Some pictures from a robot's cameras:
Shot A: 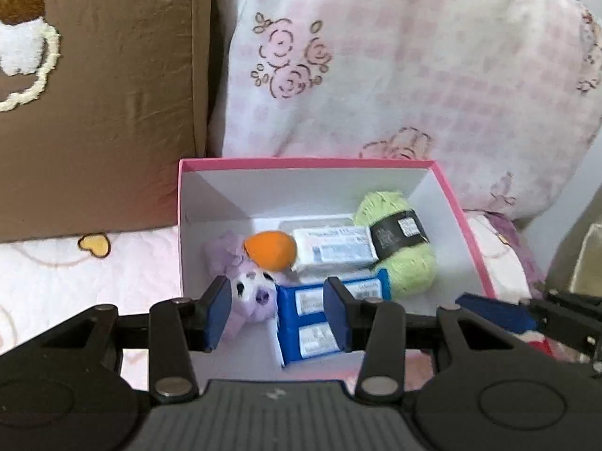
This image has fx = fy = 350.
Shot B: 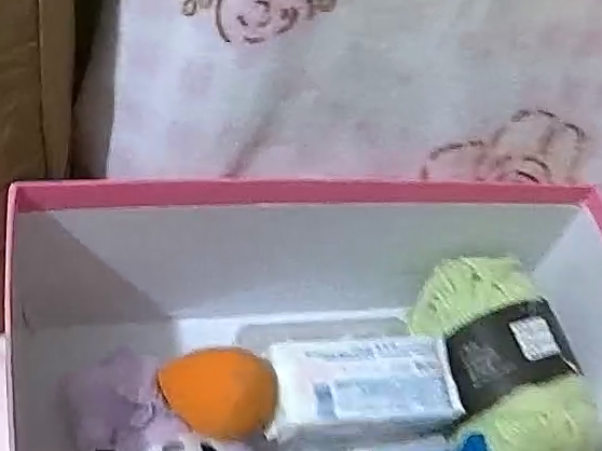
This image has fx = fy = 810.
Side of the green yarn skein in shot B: right.
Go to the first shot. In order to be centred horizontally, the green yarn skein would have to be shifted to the left.
